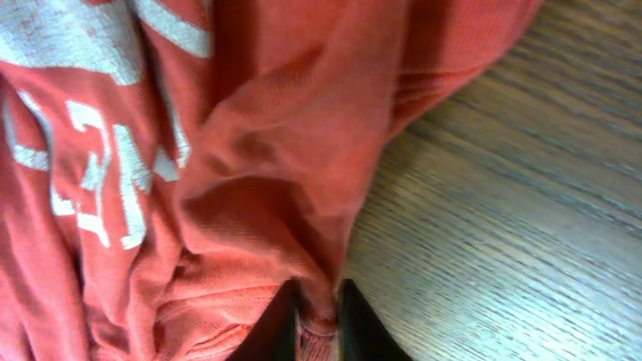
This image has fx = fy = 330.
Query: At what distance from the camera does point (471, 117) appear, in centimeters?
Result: Point (471, 117) sits about 8.2 cm away.
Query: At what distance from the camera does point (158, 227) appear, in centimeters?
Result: Point (158, 227) sits about 9.6 cm away.
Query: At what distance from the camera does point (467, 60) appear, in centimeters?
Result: Point (467, 60) sits about 6.4 cm away.
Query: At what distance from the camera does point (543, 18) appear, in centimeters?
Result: Point (543, 18) sits about 7.1 cm away.
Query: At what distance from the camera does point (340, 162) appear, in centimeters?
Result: Point (340, 162) sits about 7.9 cm away.
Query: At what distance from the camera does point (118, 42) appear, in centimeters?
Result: Point (118, 42) sits about 6.9 cm away.
